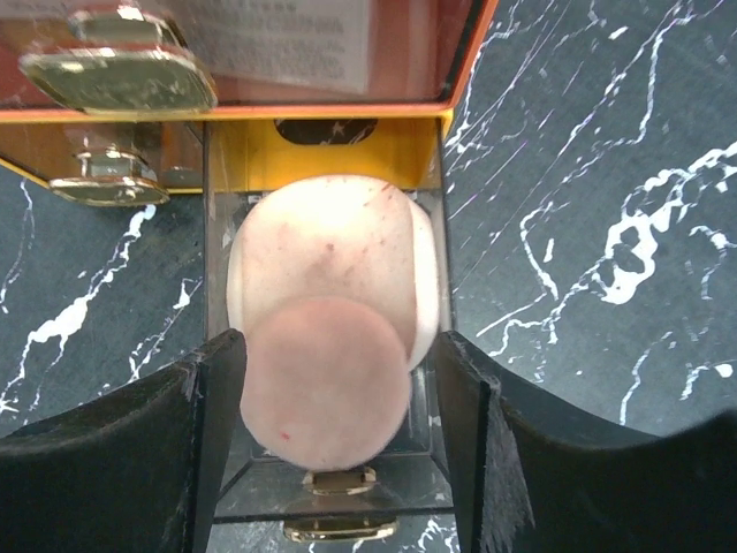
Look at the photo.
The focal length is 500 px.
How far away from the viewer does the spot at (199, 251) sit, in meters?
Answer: ~0.222 m
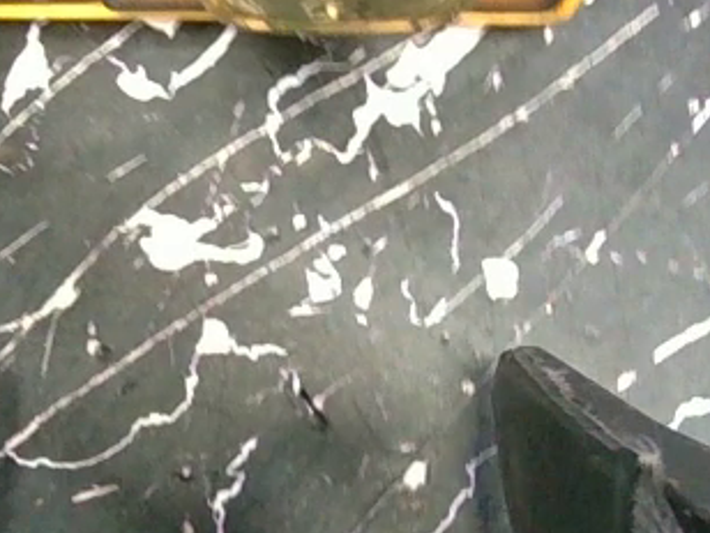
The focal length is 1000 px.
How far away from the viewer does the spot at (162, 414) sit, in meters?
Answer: ~0.164 m
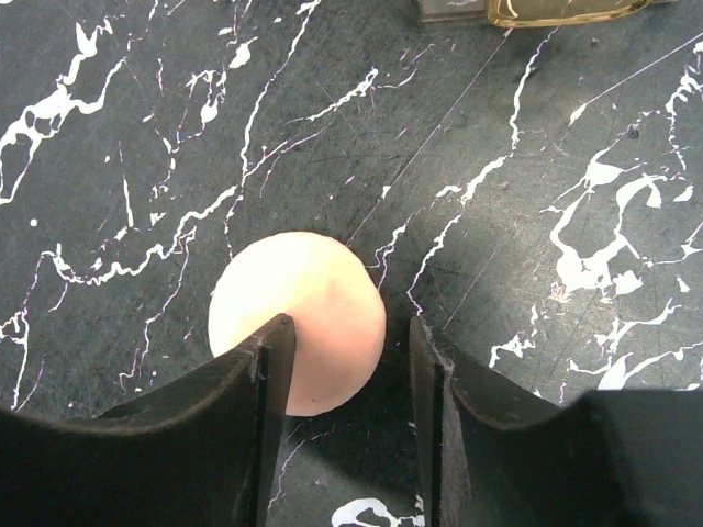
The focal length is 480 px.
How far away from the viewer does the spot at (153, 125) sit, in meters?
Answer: ~0.174 m
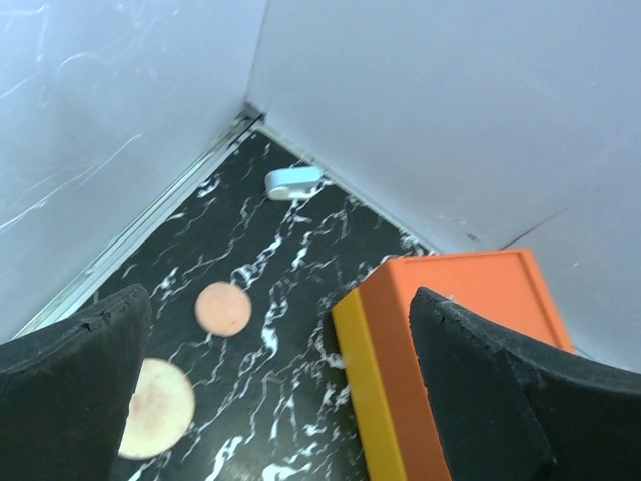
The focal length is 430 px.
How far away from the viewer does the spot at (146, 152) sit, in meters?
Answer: ~0.426 m
